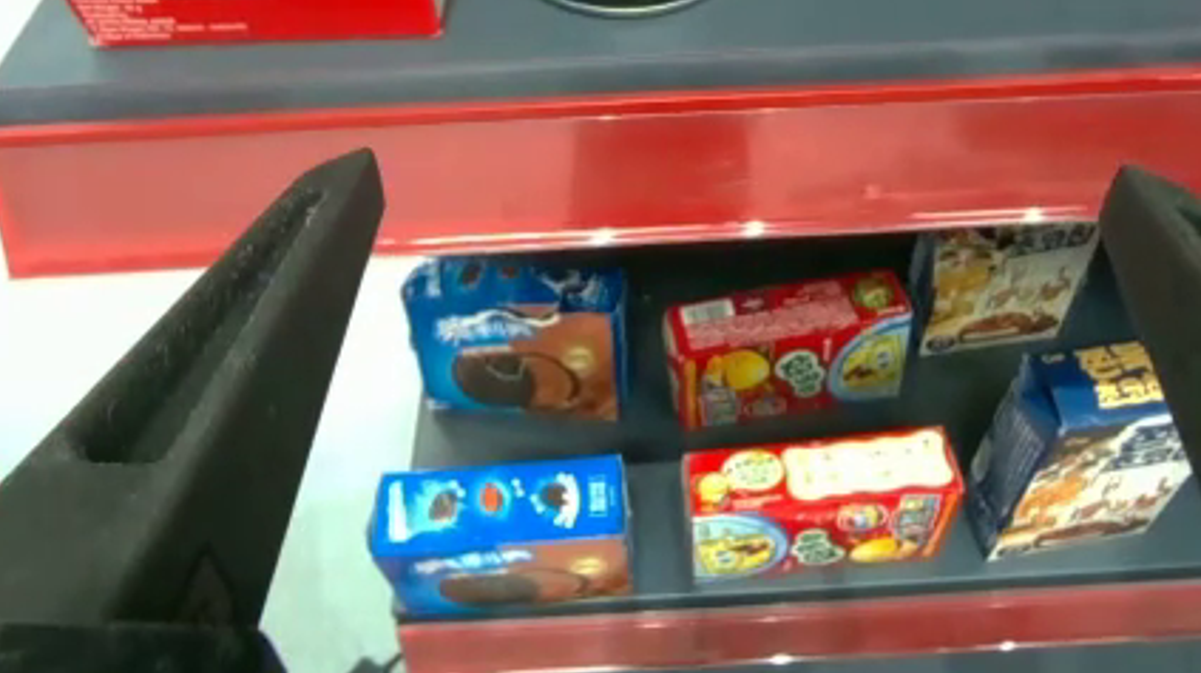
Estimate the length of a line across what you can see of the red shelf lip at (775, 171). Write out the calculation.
Real span: about 4.0 cm
Opposite edges: (771, 89), (779, 234)
Span in the image = sqrt((779 - 771)^2 + (234 - 89)^2) = 145 px
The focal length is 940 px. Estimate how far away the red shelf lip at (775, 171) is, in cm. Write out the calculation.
Distance = focal length * real span / span in the image = 940 * 4.0 / 145 = 25.9 cm
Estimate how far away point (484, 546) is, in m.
0.474
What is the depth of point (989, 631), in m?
0.544
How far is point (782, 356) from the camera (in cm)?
56.1
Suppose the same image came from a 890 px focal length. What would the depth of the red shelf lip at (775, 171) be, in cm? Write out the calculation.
Distance = focal length * real span / span in the image = 890 * 4.0 / 145 = 24.6 cm
